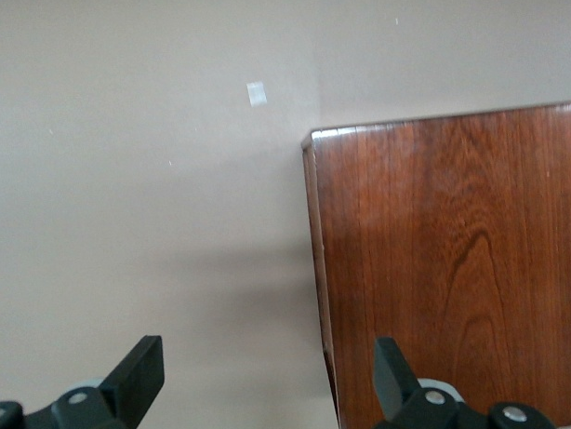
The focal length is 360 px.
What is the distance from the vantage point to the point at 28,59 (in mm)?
520

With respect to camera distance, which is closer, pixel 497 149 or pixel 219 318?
pixel 497 149

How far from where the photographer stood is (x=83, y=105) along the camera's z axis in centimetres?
53.0

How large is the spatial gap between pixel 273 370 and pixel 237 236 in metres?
0.232

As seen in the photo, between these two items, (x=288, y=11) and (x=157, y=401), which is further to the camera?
(x=157, y=401)

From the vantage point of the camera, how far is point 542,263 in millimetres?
357

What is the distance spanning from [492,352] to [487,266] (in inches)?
3.62

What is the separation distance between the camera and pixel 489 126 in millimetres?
338

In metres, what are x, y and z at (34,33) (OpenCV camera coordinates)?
(-0.361, -0.260, 0.515)

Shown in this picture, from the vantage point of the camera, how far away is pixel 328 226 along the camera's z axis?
1.140 ft

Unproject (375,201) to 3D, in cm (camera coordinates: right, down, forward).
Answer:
(8.6, -1.2, 34.5)

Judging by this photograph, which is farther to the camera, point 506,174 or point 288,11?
point 288,11

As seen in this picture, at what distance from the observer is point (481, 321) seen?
0.363 meters

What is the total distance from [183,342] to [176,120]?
352 millimetres

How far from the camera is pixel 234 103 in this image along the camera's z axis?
533 mm

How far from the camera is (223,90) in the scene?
530 millimetres

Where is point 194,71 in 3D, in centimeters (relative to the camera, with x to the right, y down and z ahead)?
(-13.3, -21.0, 52.6)

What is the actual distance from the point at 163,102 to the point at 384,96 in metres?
0.328

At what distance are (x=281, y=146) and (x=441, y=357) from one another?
34.7cm

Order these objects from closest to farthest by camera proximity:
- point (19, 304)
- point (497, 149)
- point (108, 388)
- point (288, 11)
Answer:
1. point (108, 388)
2. point (497, 149)
3. point (288, 11)
4. point (19, 304)

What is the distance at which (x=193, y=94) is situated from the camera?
1.740ft

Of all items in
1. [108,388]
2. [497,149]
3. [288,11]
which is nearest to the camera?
[108,388]

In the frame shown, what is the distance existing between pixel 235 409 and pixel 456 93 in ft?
2.020
